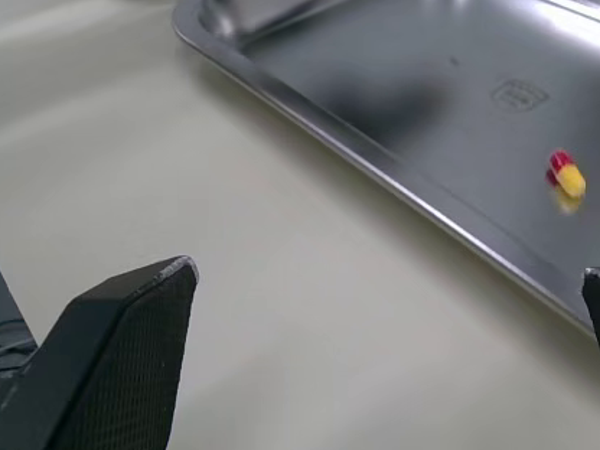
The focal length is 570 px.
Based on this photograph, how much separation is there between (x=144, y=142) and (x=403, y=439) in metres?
0.17

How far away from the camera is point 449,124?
9.20 inches

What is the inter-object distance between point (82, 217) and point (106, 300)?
15.1 cm

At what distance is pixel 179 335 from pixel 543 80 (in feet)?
0.73

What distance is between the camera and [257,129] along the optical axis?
0.24 meters

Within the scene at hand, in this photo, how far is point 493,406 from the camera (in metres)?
0.14

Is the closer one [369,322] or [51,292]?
[369,322]

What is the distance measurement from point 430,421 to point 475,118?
0.457 ft

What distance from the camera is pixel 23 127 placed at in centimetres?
26.4

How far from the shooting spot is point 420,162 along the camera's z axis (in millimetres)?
219

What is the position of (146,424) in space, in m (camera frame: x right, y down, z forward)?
(-0.021, 0.027, 0.078)

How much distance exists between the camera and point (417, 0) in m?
0.32

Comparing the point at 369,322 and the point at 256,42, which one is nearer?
the point at 369,322

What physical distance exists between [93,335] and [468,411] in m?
0.11

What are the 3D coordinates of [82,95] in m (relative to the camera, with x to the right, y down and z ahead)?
(-0.103, -0.061, 0.278)

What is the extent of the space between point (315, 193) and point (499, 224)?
68mm

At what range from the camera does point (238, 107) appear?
0.843 ft

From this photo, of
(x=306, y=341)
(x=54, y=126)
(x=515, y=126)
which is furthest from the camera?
(x=54, y=126)

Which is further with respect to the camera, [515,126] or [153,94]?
[153,94]

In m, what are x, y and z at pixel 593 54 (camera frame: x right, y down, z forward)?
(0.143, -0.084, 0.264)

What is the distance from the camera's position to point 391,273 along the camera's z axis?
7.12 inches

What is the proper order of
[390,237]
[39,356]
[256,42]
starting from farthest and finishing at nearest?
[256,42] → [390,237] → [39,356]

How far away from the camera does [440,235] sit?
189mm
